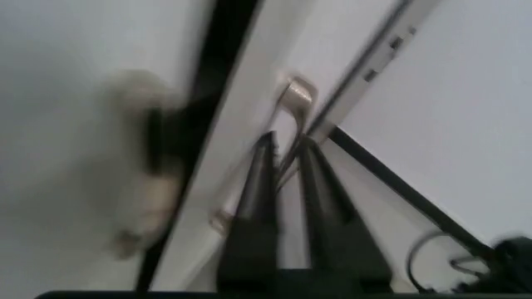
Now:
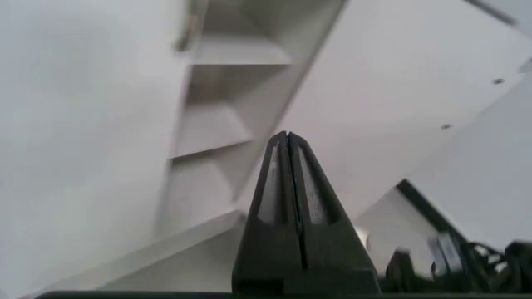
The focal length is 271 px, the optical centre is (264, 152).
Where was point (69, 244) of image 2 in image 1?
out of view
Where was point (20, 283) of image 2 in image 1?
out of view
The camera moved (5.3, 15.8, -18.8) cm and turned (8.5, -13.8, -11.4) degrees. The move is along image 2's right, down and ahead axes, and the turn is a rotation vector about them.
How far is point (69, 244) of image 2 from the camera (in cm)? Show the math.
Same point in image 1: out of view, so can't triangulate
Depth: about 39.4 cm
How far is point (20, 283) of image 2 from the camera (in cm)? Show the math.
Same point in image 1: out of view, so can't triangulate
Depth: about 37.6 cm
